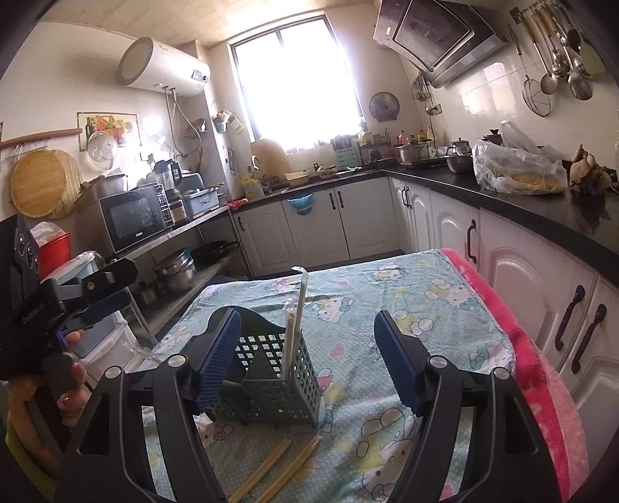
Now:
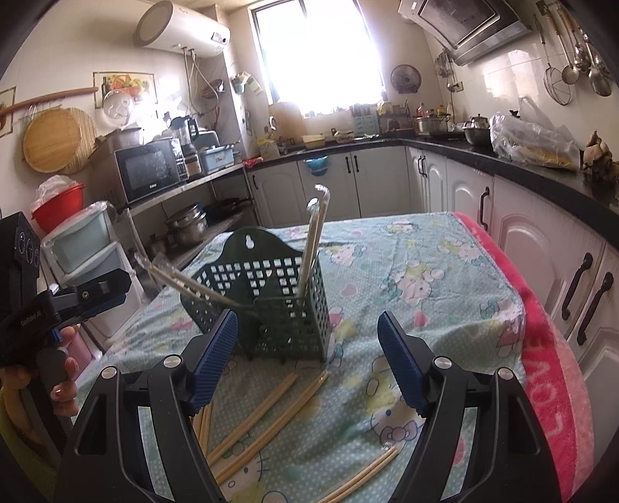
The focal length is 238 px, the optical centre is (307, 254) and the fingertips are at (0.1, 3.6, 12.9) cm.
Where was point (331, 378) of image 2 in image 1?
[323, 442]
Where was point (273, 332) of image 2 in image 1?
[263, 406]
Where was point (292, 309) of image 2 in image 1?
[278, 389]
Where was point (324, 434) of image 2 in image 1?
[319, 494]
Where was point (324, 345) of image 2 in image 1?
[314, 412]
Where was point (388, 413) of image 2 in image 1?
[378, 473]
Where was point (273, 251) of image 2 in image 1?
[256, 327]
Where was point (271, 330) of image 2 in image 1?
[261, 404]
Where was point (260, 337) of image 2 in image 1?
[251, 408]
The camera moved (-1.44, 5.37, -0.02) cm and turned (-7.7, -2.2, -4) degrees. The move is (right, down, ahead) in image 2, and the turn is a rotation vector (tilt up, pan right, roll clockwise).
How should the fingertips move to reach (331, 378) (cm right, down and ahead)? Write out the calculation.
Match in image 1: (323, 442)
Lens distortion: too large to triangulate
Estimated depth ≈ 25.2 cm
Right of the camera ≈ 2.8 cm
Down from the camera ≈ 14.5 cm
From the fingertips = (right, down, depth) - fingertips = (2.8, 14.5, 25.2) - (0.1, 3.6, 12.9) = (2.7, 10.9, 12.3) cm
Would closing now pinch that exact spot? no
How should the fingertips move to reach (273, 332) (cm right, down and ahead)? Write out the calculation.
Match in image 1: (263, 406)
Lens distortion: too large to triangulate
Estimated depth ≈ 27.0 cm
Right of the camera ≈ -4.0 cm
Down from the camera ≈ 9.3 cm
From the fingertips = (right, down, depth) - fingertips = (-4.0, 9.3, 27.0) - (0.1, 3.6, 12.9) = (-4.1, 5.7, 14.1) cm
Would closing now pinch that exact spot? no
